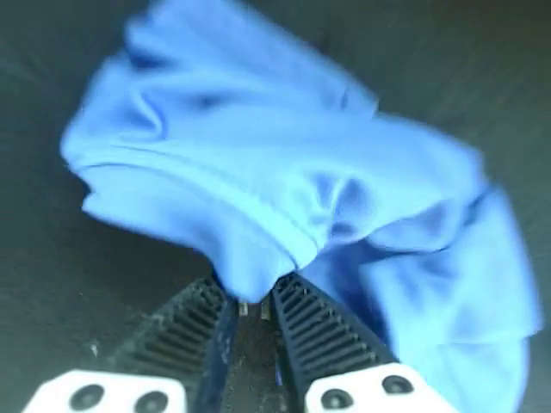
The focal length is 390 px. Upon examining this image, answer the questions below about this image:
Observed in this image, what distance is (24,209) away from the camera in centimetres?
20.2

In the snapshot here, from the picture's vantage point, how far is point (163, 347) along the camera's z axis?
8.9cm

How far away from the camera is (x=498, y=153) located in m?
0.20

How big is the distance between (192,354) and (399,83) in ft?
0.52

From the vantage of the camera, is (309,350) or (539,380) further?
(539,380)

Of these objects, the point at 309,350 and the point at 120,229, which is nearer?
the point at 309,350

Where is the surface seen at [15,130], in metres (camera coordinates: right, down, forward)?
(-0.126, -0.035, 0.194)

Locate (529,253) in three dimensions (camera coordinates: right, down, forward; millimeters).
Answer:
(137, 28, 208)

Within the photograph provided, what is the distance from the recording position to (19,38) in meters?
0.19

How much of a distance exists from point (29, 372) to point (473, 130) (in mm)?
274

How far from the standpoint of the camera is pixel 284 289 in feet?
0.37

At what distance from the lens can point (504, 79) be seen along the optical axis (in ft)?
0.62

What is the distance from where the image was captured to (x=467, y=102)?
192 millimetres

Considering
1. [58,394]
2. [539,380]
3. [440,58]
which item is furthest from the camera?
[539,380]

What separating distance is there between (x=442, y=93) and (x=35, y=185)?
8.16 inches

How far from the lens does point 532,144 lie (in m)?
0.20

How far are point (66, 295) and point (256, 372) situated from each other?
110 mm

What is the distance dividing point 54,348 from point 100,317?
1.34 inches

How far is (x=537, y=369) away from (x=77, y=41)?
11.82 inches

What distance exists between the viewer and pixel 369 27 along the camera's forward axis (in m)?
0.18

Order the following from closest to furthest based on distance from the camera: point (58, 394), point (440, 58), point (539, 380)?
point (58, 394)
point (440, 58)
point (539, 380)

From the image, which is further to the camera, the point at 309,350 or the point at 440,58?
the point at 440,58

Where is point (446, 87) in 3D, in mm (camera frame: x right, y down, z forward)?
(85, -55, 190)
